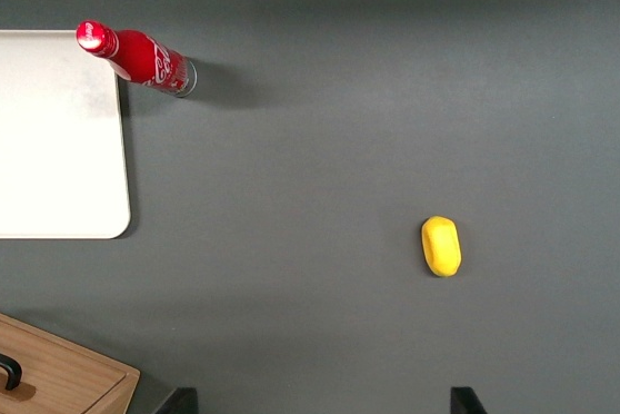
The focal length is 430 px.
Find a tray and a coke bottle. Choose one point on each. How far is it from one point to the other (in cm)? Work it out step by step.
Tray: pixel (52, 137), depth ~ 56.8 cm
Coke bottle: pixel (136, 57), depth ~ 42.4 cm
Difference in the image plane ~ 18.8 cm
Depth difference = 56.8 - 42.4 = 14.4 cm
Straight-line distance = sqrt(difference in the image plane**2 + depth difference**2) = sqrt(18.8**2 + 14.4**2) = 23.7 cm
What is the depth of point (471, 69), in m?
0.551
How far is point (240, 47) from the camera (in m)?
0.546
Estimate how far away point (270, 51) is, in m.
0.547
